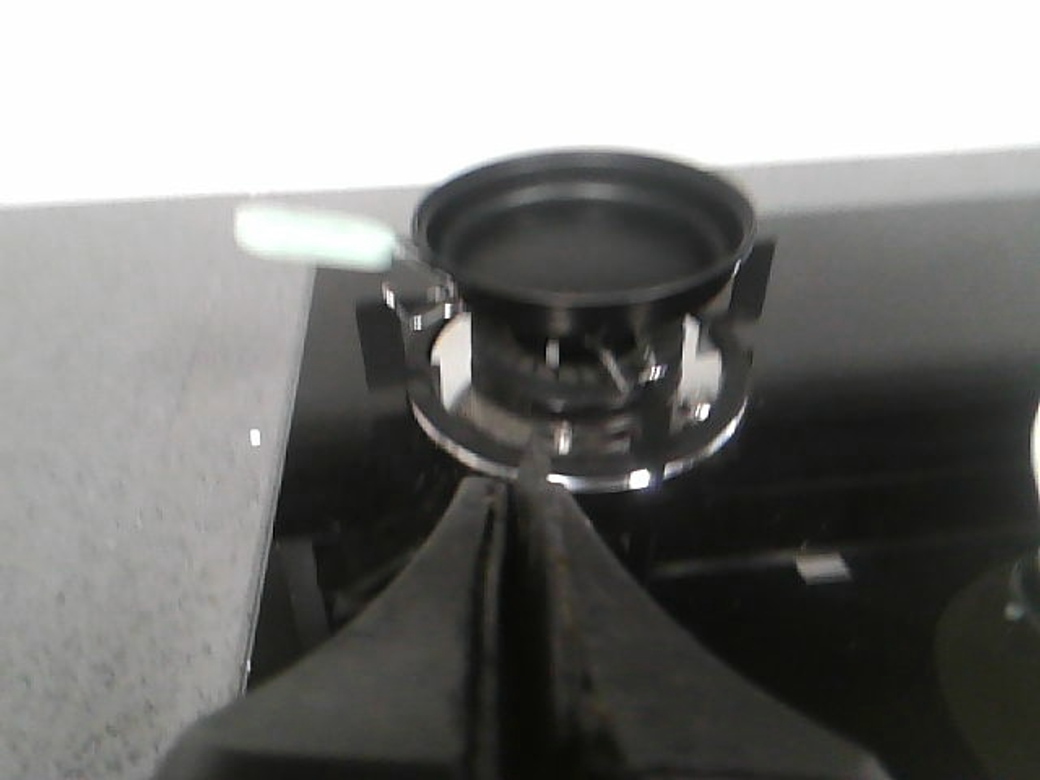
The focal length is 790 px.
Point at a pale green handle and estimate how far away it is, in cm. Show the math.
Position in the image: (272, 231)
Edge pixels: (234, 225), (397, 248)
Span in the image = √((397 − 234)² + (248 − 225)²) = 165 px
Physical span ≈ 6.5 cm
Depth = focal length × physical span / span in the image = 790 × 6.5 / 165 = 31.1 cm
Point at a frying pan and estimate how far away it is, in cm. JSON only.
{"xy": [564, 244], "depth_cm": 42.2}
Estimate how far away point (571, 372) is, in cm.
37.0
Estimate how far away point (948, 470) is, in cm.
36.6
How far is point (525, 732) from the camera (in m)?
0.080
